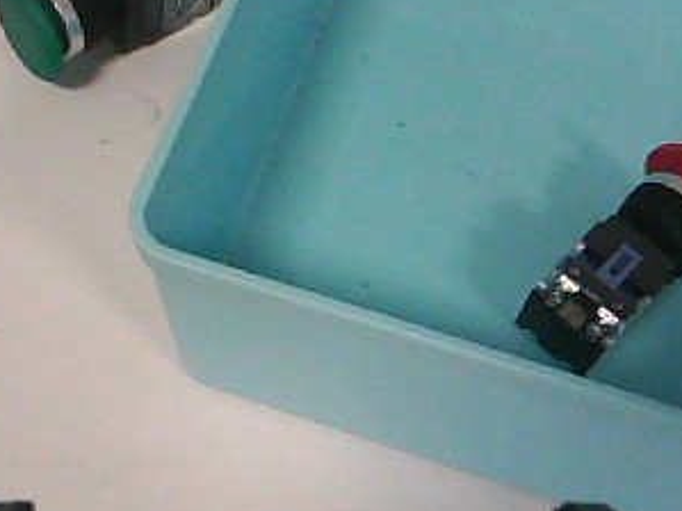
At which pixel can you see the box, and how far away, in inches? (480, 391), 11 inches
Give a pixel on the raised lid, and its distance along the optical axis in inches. No raised lid in this image
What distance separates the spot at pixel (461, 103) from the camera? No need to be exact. 17 inches
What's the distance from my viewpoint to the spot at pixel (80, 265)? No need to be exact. 15 inches
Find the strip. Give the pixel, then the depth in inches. Not in this picture
